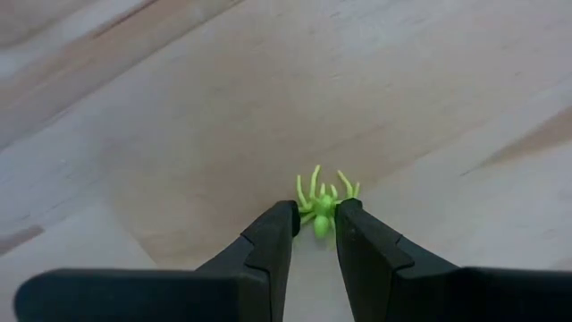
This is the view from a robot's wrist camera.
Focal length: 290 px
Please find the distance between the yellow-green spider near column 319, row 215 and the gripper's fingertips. 1.1 centimetres.
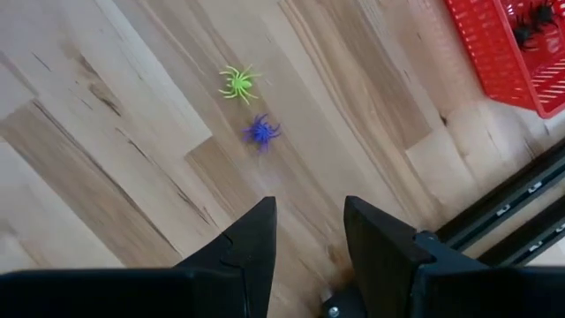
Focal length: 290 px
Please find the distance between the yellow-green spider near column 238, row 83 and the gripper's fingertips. 16.0 centimetres.
